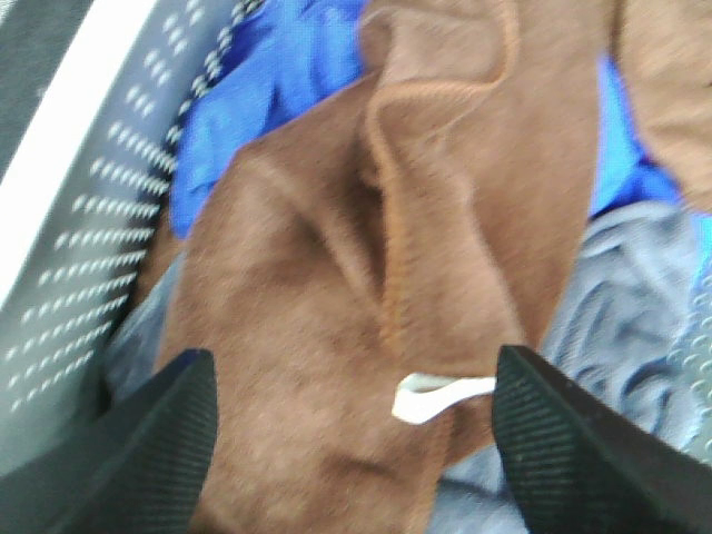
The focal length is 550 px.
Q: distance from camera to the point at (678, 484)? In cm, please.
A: approx. 6.9 cm
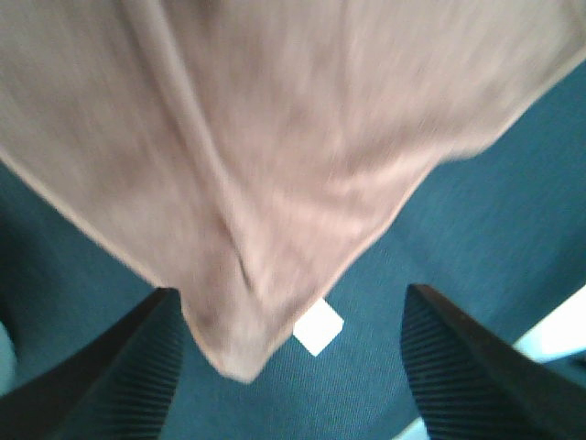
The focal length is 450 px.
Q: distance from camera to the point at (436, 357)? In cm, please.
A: approx. 9.8 cm
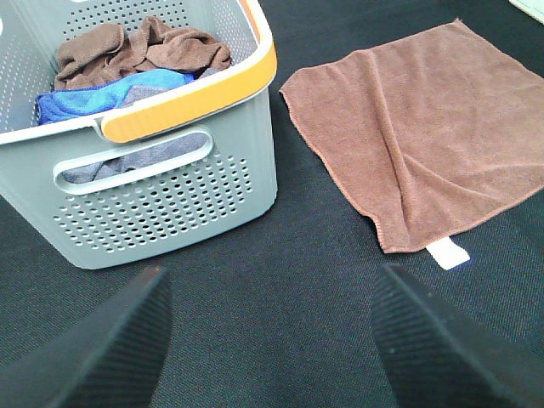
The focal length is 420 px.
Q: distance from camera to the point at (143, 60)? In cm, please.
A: approx. 59.2 cm
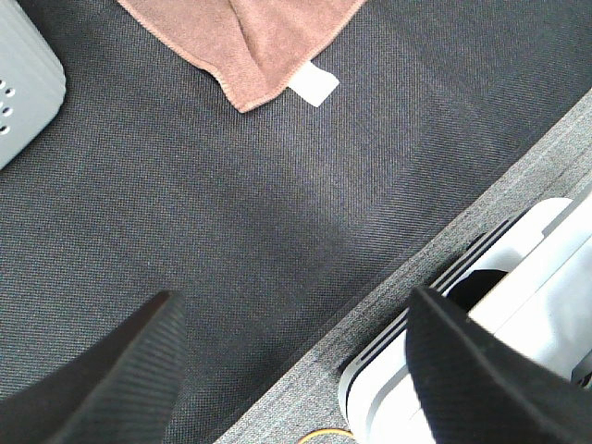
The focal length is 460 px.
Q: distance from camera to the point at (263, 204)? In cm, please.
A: approx. 32.3 cm
